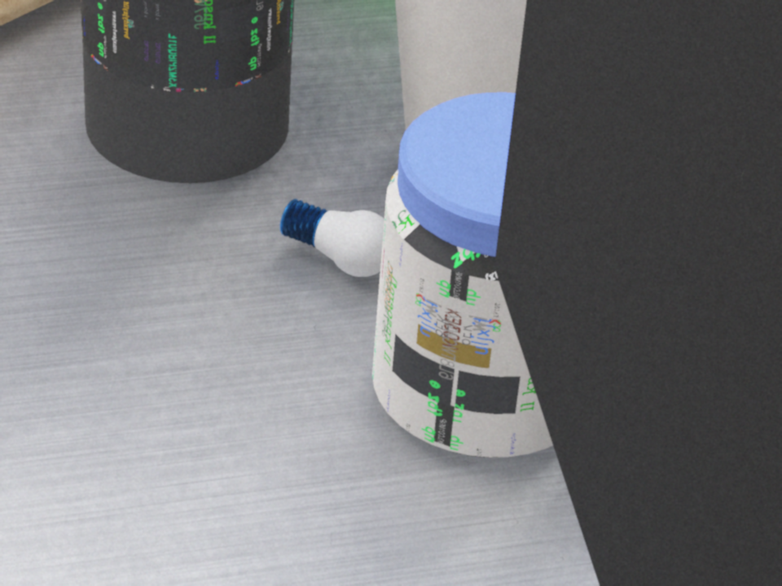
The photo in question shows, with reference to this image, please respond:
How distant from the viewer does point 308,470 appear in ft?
2.221

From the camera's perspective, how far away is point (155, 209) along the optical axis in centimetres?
77.3

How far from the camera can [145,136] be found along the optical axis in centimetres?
77.5

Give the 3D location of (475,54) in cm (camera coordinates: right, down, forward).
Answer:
(2.8, -8.0, 73.1)

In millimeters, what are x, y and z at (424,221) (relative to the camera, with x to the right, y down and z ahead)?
(10, -21, 637)

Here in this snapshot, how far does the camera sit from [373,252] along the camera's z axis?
737mm

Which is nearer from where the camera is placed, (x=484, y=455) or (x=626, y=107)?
(x=626, y=107)

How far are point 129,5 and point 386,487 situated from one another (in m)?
0.194

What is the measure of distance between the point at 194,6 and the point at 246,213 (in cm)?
8.0

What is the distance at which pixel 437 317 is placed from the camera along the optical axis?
0.649m

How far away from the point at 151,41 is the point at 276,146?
2.92 inches

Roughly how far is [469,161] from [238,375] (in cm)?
11.8

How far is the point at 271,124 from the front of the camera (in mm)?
790

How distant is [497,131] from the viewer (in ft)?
2.150

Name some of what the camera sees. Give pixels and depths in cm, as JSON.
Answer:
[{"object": "bulb", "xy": [338, 235], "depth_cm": 73.9}]

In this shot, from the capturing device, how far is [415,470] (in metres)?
0.680

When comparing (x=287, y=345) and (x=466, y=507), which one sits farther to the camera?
(x=287, y=345)
